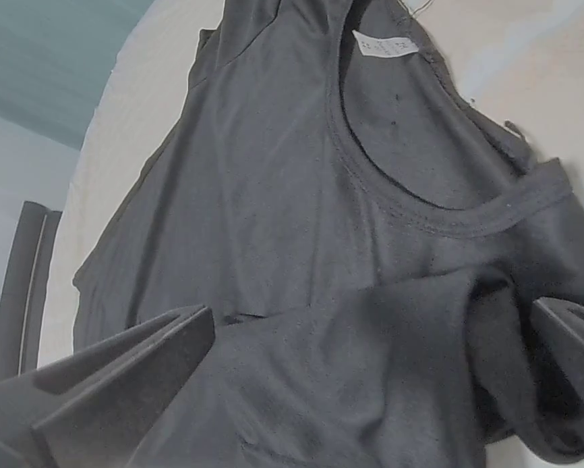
1. What depth would a depth sensor at the camera report for the surface at column 415, row 46, in mm?
147 millimetres
2. What depth would a depth sensor at the camera report for the surface at column 149, row 123, in mm?
516 millimetres
3. What depth would a depth sensor at the camera report for the surface at column 133, row 102, in mm?
675 millimetres
4. What depth would a depth sensor at the camera report for the surface at column 370, row 105, in mm?
175 millimetres
5. What depth would a depth sensor at the camera report for the surface at column 101, row 234, in mm?
561 millimetres
